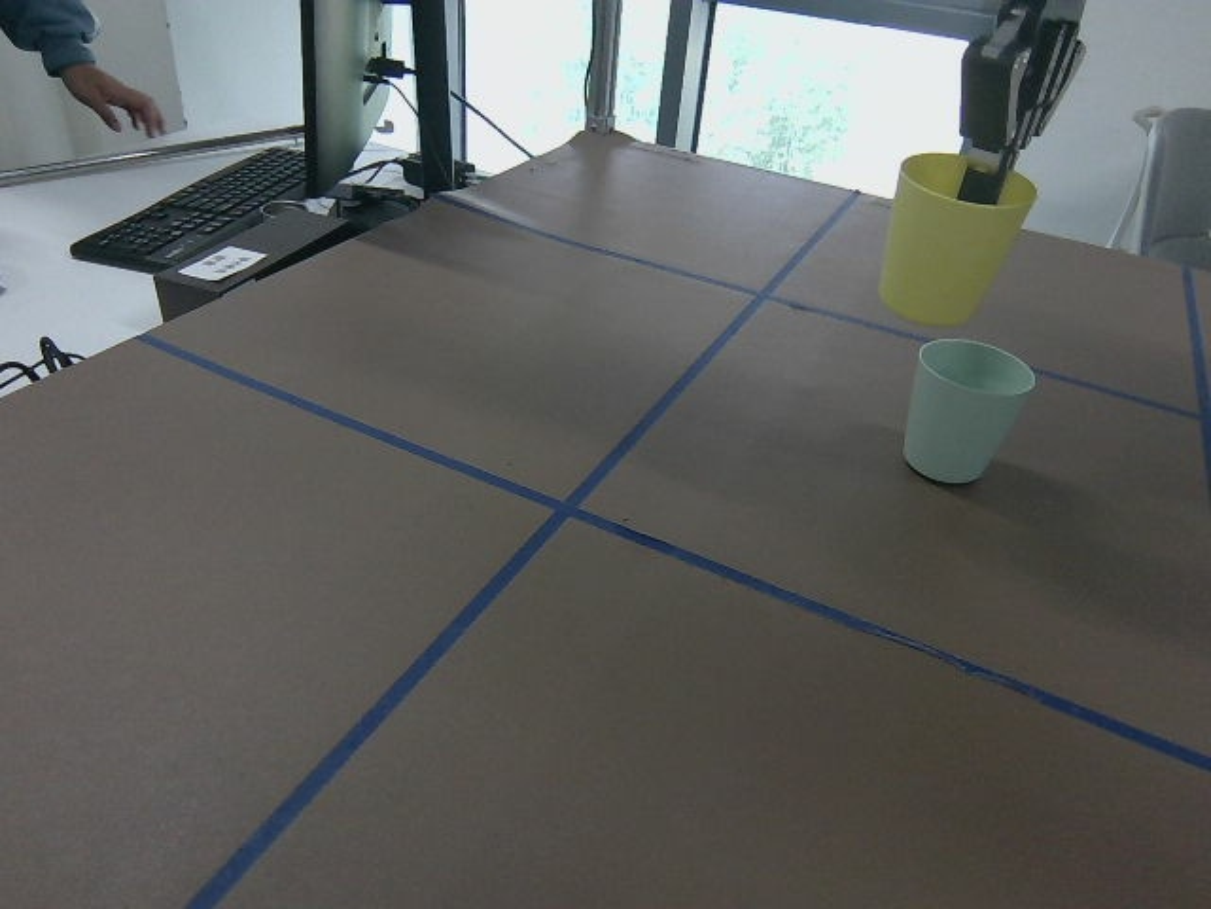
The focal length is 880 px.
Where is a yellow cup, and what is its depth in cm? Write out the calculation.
Position in the image: (948, 245)
Edges: (889, 223), (1003, 259)
Span in pixels = √((1003 − 889)² + (259 − 223)²) = 120 px
Physical span ≈ 7.1 cm
Distance from the camera = focal length × physical span / span in pixels = 880 × 7.1 / 120 = 52.1 cm
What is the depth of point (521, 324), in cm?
77.3
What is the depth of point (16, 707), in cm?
41.7
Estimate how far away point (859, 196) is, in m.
1.13
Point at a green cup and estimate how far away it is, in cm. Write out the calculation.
Position in the image: (965, 402)
Edges: (957, 481), (980, 342)
Span in pixels = √((980 − 957)² + (481 − 342)²) = 141 px
Physical span ≈ 10.2 cm
Distance from the camera = focal length × physical span / span in pixels = 880 × 10.2 / 141 = 63.7 cm
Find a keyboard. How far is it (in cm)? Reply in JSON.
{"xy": [192, 222], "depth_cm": 108.5}
